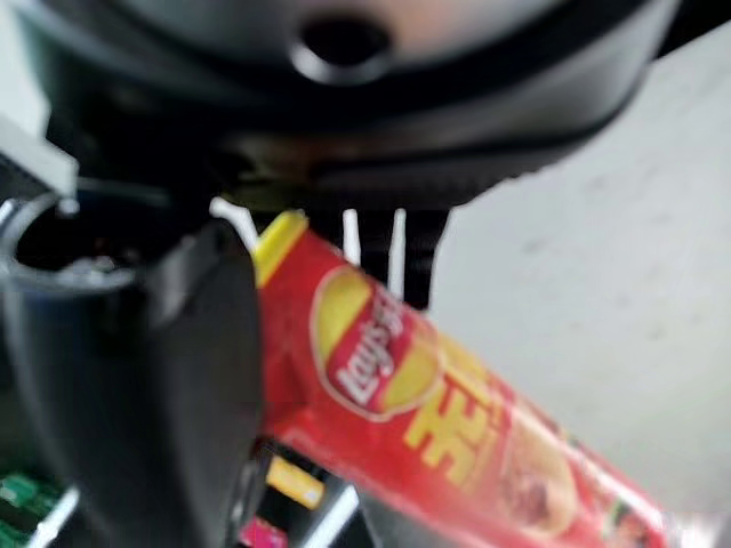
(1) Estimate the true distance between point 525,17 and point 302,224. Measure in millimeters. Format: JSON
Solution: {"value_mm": 59}
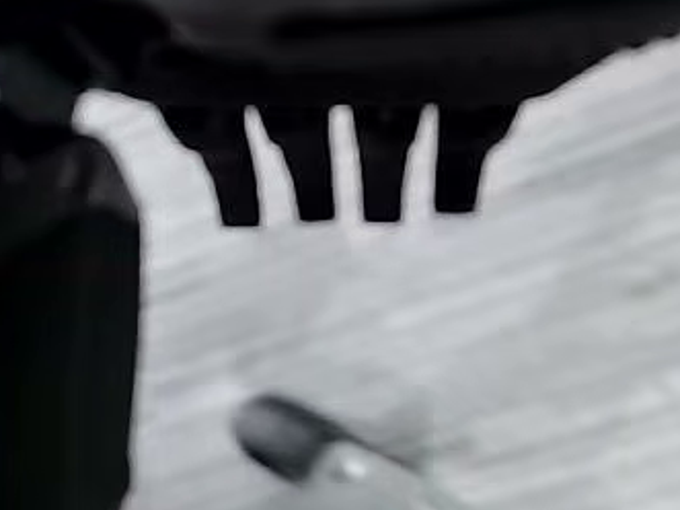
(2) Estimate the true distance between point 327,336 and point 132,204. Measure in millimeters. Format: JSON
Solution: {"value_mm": 572}
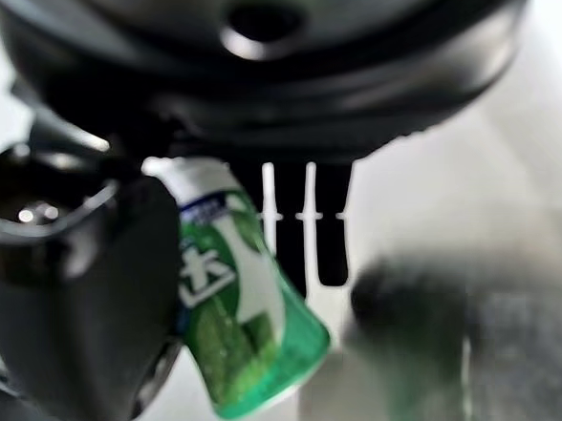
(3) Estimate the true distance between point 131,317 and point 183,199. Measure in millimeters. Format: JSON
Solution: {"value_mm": 30}
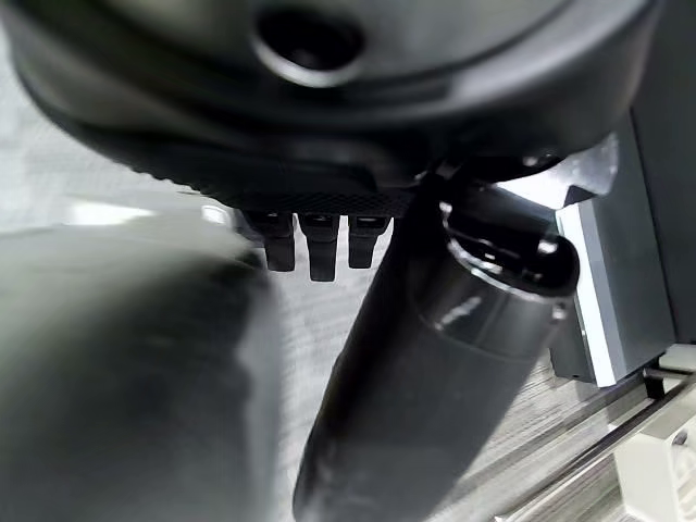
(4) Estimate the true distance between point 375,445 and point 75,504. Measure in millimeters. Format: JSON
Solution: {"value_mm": 91}
